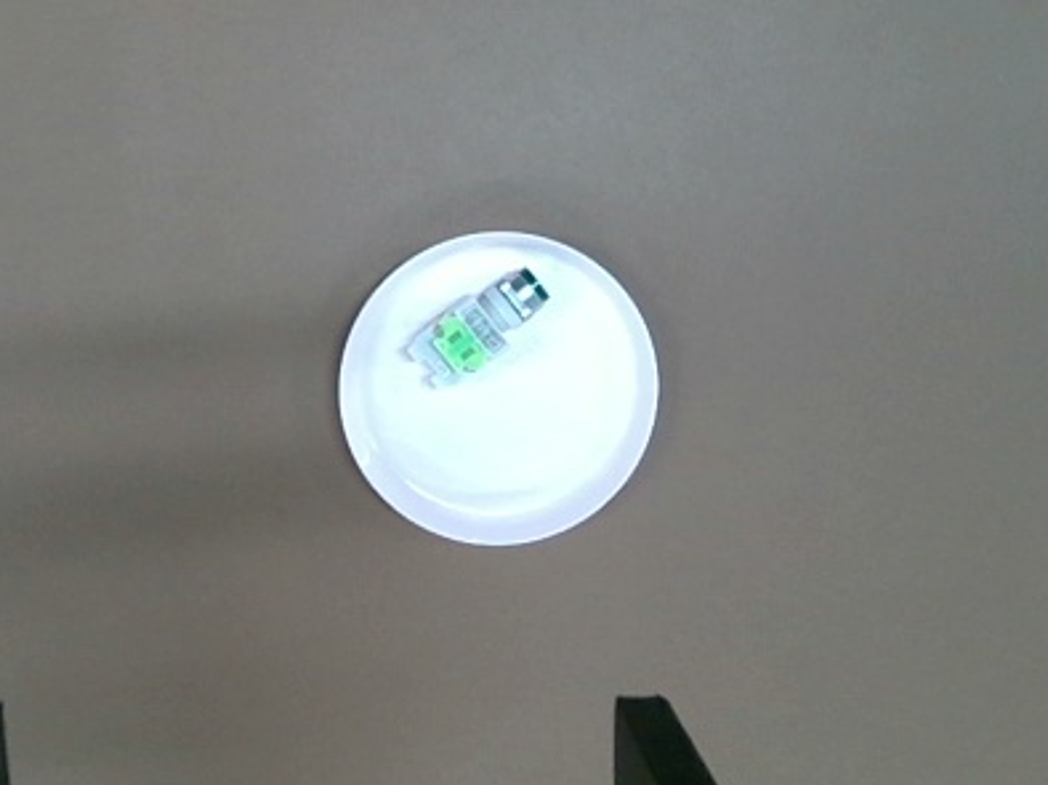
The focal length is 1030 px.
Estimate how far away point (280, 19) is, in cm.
58.6
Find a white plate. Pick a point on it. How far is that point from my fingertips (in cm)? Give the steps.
Where the fingertips would meet: pixel (310, 719), depth ≈ 16.4 cm
White plate: pixel (498, 459), depth ≈ 61.6 cm
Forward = object depth - fingertip depth = 61.6 - 16.4 = 45.2 cm
Right of the fingertips ≈ 8.3 cm
Down from the fingertips ≈ 0.8 cm
Distance = √(forward² + right² + down²) = √(45.2² + 8.3² + 0.8²) = 46.0 cm
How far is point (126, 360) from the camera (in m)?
0.615
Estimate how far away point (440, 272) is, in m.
0.596
